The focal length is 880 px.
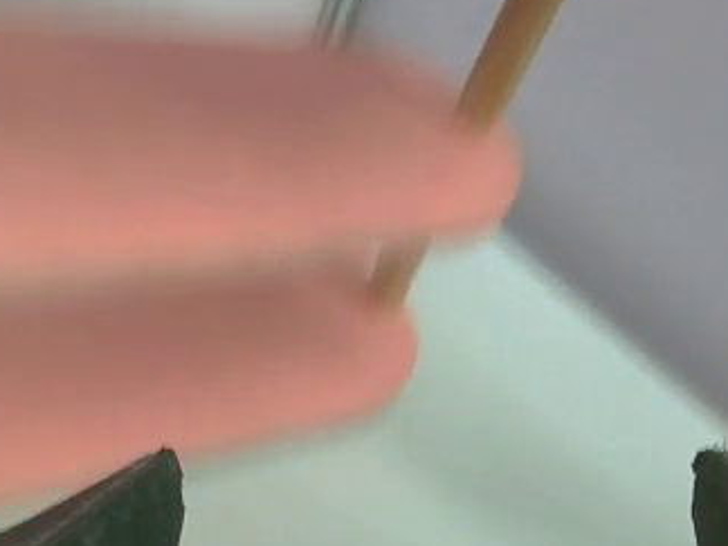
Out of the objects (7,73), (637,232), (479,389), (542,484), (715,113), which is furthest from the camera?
(637,232)

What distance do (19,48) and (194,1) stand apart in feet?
1.240

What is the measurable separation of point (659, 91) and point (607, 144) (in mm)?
69

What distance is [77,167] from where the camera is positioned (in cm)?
40.7

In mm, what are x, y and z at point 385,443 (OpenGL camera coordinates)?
(15, -120, -609)

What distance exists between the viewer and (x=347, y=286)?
66.8 centimetres

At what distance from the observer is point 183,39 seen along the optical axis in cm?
51.6

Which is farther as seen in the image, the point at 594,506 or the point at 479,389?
the point at 479,389

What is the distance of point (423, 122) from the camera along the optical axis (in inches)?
21.67

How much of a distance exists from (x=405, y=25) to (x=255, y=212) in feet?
1.825

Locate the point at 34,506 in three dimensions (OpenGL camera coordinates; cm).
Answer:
(-17.5, -12.5, -47.3)

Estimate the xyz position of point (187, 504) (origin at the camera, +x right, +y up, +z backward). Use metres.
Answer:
(-0.105, -0.139, -0.523)

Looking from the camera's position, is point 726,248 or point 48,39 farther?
point 726,248

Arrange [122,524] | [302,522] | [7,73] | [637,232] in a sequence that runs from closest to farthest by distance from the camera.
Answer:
[122,524], [7,73], [302,522], [637,232]

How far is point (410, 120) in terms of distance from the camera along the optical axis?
545mm

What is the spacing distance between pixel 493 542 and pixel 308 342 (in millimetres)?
187

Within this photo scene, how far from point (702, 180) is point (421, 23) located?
0.328 m

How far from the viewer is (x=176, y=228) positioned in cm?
40.1

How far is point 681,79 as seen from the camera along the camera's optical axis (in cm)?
75.6

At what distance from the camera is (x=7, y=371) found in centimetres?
51.8

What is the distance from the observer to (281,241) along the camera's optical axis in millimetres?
423

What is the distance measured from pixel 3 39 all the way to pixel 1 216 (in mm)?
127
